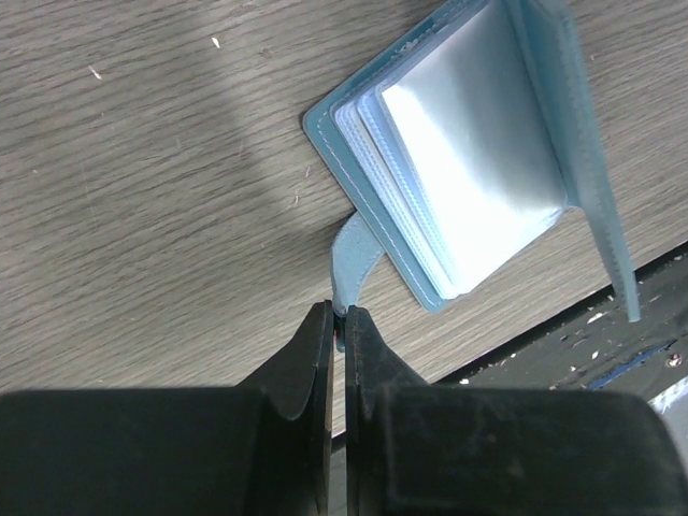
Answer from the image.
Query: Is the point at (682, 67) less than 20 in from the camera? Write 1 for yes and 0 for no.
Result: 1
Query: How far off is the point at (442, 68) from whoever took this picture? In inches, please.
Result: Its depth is about 5.6 in.
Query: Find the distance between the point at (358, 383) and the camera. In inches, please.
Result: Its depth is about 3.4 in.
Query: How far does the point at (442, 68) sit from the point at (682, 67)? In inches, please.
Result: That's roughly 5.9 in.
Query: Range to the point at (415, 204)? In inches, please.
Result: About 6.5 in from the camera.
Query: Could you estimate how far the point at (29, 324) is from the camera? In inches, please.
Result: It's roughly 5.8 in from the lens.
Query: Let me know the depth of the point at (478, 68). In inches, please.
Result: I'd say 5.8 in.
